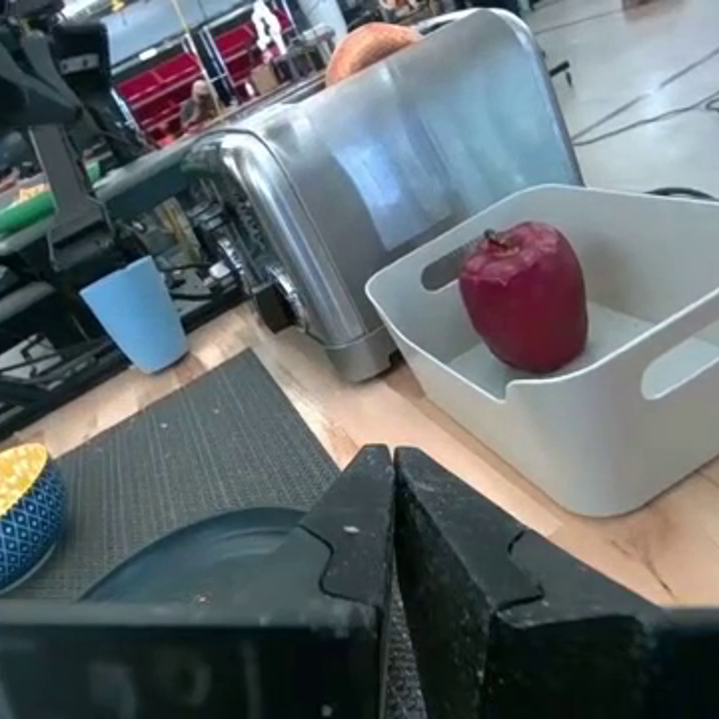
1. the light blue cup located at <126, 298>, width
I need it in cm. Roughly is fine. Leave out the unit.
7
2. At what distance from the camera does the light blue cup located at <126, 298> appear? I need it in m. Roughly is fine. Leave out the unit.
0.64
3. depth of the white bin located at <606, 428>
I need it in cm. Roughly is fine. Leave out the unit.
24
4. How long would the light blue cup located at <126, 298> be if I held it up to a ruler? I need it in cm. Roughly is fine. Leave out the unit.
11
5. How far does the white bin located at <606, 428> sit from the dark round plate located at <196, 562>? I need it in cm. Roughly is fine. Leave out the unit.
22
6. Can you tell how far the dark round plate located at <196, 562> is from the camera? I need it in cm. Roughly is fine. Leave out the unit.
34
